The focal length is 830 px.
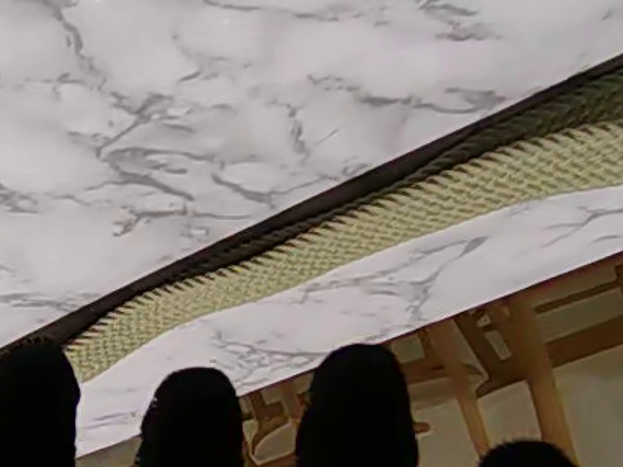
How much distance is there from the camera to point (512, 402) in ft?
2.15

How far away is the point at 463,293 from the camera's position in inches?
17.52

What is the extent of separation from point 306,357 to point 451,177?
21.1 cm

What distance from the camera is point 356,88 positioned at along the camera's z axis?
0.25 meters

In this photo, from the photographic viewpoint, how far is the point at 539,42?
0.857 ft

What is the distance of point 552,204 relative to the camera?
1.235ft

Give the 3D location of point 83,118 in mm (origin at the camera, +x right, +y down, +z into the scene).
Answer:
(-61, -31, 217)

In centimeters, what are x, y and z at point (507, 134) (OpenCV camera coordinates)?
(6.0, -3.0, 29.1)

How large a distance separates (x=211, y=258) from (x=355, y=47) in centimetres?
11.3

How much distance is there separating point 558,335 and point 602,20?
0.45 m

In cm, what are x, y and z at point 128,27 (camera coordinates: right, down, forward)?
(-4.3, -4.8, 19.5)

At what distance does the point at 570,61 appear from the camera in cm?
27.6

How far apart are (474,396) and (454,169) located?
0.41m

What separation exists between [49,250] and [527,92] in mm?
161

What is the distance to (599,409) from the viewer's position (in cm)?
64.8

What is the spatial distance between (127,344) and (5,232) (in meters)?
0.10

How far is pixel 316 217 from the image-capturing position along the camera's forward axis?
1.003 ft

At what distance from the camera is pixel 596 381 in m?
0.66
